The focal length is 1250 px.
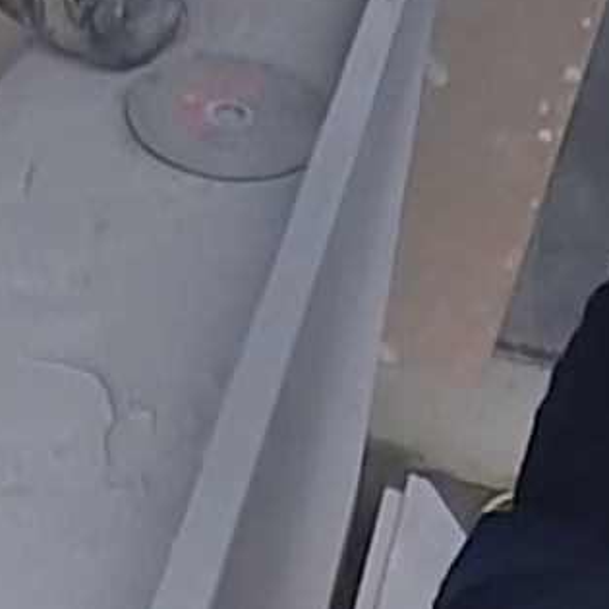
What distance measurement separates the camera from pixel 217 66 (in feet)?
2.249

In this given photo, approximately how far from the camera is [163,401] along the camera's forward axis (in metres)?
0.513

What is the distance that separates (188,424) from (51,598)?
96 millimetres

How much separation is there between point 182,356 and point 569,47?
0.845 metres

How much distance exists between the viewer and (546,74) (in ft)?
4.317

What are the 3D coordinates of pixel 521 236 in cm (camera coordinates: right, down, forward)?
(24.8, -7.7, 144.4)

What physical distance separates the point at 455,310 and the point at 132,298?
99.0cm

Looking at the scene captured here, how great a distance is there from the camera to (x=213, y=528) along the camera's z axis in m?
0.422

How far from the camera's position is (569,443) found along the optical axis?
0.349m

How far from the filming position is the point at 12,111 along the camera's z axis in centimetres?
64.0

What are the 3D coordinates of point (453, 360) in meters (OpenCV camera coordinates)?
(0.189, 0.072, 1.592)

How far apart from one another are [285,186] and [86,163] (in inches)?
3.87

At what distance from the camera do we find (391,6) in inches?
27.83

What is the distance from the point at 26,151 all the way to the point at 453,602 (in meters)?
0.377

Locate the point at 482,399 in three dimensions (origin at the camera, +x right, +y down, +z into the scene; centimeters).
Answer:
(23.9, 12.8, 168.3)

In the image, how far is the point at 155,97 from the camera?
0.652 metres

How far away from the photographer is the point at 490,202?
4.585 ft

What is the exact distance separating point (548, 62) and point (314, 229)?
820 mm
